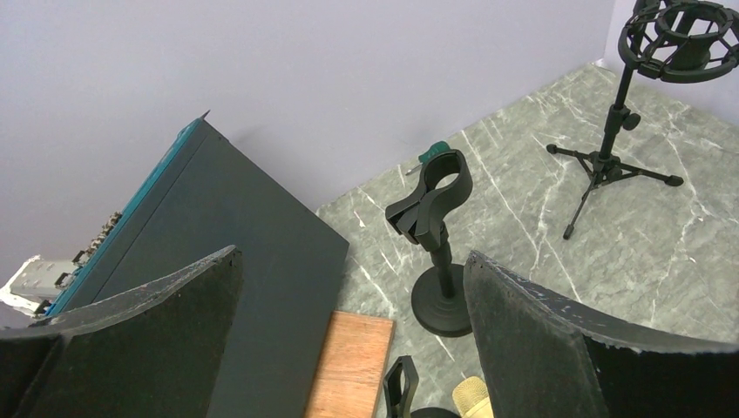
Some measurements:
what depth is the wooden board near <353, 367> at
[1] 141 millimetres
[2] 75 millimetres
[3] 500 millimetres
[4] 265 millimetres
[3]
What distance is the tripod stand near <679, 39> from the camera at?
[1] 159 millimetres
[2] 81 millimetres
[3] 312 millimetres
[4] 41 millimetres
[3]
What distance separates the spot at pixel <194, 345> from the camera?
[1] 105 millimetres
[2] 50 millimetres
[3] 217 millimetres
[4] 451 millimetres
[1]
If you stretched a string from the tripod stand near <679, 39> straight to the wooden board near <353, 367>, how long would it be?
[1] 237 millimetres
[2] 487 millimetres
[2]
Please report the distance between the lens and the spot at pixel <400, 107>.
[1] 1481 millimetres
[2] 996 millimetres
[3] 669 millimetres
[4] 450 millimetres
[3]
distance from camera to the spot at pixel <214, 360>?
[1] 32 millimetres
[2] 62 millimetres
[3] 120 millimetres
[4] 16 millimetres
[3]
